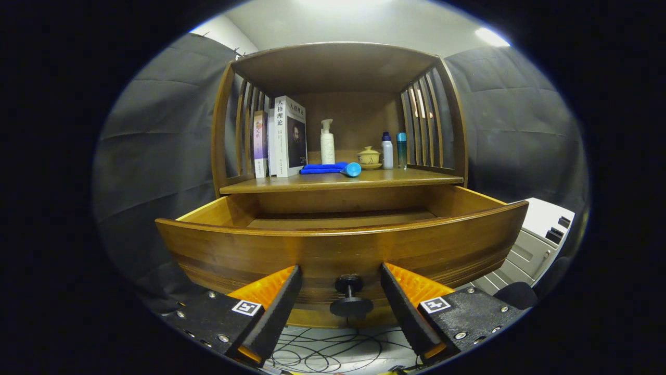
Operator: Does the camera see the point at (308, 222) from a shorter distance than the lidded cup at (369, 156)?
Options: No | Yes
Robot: Yes
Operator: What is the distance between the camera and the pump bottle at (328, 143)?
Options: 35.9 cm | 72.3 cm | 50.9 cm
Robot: 50.9 cm
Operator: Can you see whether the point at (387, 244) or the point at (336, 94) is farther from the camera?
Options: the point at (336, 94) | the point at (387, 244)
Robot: the point at (336, 94)
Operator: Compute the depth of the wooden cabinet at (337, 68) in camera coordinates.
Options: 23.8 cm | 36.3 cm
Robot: 36.3 cm
